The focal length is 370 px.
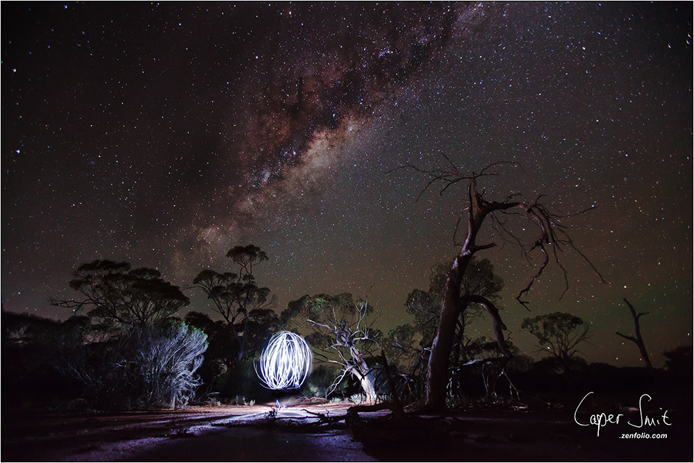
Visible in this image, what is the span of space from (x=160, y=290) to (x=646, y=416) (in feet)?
67.7

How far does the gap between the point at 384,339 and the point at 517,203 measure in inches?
519

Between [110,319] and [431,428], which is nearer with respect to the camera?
[431,428]

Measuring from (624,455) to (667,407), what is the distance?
17.0 ft

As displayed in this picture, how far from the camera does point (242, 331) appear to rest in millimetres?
25188

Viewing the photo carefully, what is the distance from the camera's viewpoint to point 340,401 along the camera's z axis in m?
16.8

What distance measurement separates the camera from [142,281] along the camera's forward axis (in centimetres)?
1992

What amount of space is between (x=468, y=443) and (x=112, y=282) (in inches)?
826

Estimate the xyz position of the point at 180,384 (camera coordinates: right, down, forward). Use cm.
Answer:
(-633, 582, 1416)

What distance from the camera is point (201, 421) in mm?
7312

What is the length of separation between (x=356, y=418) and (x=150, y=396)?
38.1ft

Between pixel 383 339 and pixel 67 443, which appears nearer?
pixel 67 443

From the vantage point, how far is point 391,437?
4156mm

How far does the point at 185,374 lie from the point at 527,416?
13202 millimetres

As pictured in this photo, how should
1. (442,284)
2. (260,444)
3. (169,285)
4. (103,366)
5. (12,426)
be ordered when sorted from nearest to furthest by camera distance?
(260,444) → (12,426) → (103,366) → (442,284) → (169,285)

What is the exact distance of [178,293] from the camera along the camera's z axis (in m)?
21.2

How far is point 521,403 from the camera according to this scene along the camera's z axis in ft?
22.6

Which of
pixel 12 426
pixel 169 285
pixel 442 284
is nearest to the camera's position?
pixel 12 426

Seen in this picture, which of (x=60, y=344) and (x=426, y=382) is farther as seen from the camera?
(x=60, y=344)

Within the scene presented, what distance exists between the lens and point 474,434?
4465 millimetres

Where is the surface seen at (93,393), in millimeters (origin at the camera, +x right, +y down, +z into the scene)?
(-8320, 5334, 12242)

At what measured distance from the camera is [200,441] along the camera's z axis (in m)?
4.63

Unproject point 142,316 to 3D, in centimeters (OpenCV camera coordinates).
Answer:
(-1082, 448, 1970)
